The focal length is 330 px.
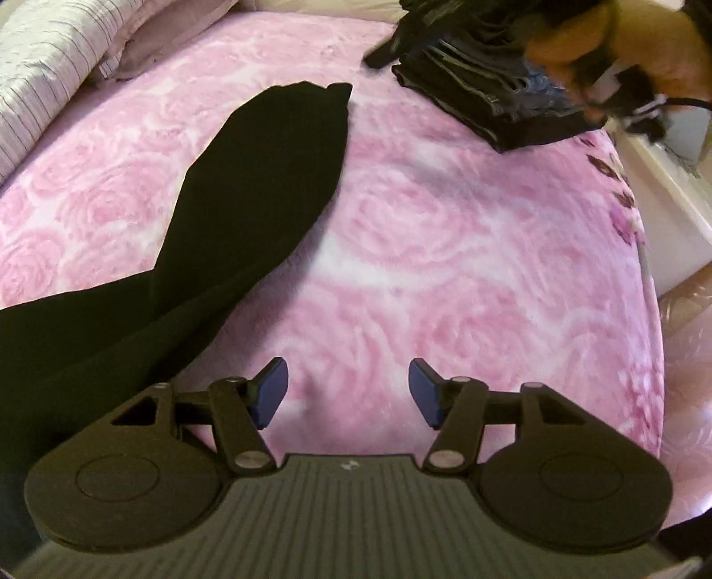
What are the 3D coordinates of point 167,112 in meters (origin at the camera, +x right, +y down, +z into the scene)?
(-0.237, -0.231, 0.331)

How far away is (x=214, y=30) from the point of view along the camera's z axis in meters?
0.482

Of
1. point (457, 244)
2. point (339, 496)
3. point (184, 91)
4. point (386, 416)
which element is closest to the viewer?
point (339, 496)

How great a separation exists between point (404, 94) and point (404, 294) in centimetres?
30.0

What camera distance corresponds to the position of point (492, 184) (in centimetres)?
28.5

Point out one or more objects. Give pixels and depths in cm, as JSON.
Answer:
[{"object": "pink bed", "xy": [445, 249], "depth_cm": 24.5}]

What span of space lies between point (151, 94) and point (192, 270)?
36.5 cm

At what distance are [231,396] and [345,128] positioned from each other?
11.13 inches

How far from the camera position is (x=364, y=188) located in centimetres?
27.6

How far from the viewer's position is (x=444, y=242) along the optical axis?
0.248m

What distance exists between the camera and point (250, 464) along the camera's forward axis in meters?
0.061

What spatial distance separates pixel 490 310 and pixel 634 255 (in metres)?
0.219

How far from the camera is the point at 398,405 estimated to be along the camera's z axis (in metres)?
0.185

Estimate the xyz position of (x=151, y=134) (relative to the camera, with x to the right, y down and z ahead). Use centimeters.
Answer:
(-23.7, -18.7, 30.8)

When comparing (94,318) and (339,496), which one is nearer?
(339,496)

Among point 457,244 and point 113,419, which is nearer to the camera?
point 113,419

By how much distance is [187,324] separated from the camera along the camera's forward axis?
175 mm

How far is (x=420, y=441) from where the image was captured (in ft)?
0.572
